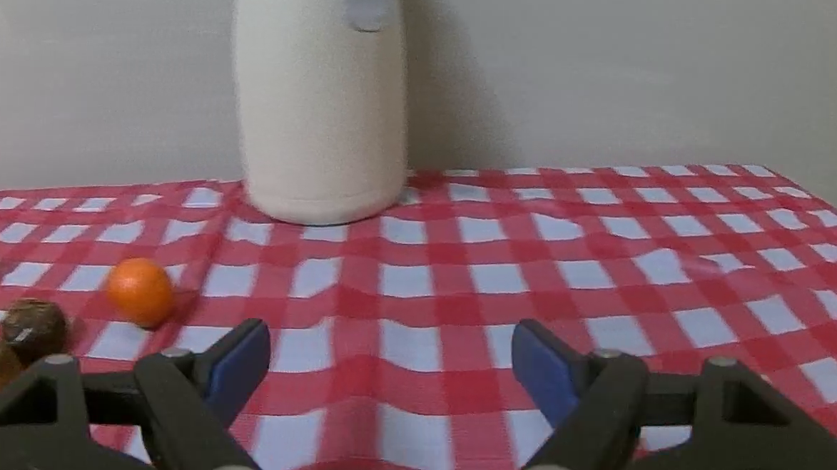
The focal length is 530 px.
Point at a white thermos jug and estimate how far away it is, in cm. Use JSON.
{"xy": [317, 33], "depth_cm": 33.2}
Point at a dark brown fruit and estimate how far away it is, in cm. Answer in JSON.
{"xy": [36, 329], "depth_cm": 23.1}
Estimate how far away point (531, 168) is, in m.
0.490
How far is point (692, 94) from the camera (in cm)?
48.8
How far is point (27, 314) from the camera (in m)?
0.234
